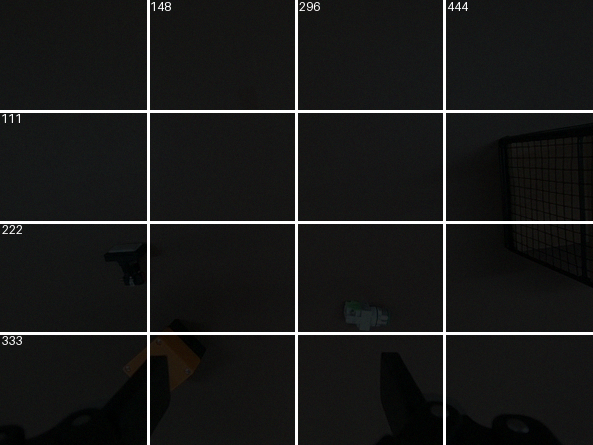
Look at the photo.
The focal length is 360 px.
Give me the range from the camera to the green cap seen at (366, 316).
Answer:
Maybe 50.1 cm.
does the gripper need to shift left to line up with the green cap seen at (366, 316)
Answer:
No
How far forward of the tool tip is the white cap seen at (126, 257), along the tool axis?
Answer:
Roughly 34.2 cm.
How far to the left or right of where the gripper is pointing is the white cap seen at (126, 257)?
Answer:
I'd say 23.5 cm left.
